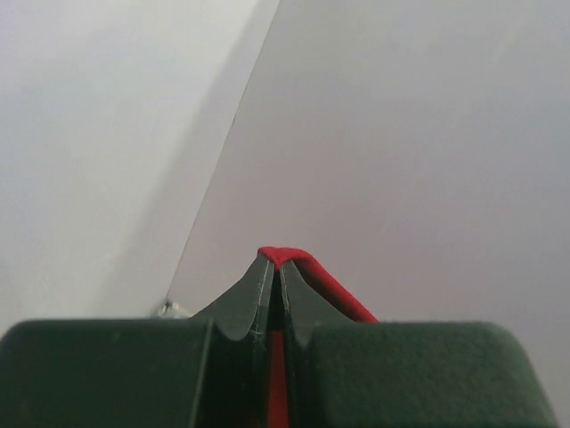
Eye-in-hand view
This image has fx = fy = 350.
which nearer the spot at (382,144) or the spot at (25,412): the spot at (25,412)
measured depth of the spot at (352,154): 0.71m
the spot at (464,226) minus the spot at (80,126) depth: 0.32m
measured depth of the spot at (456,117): 0.65m
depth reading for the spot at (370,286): 0.77m
